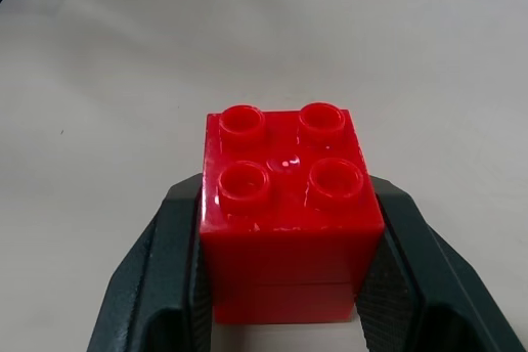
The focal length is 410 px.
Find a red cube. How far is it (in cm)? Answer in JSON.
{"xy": [292, 224], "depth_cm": 6.7}
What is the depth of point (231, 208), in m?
0.069
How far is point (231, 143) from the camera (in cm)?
8.0
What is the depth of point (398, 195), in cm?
7.6
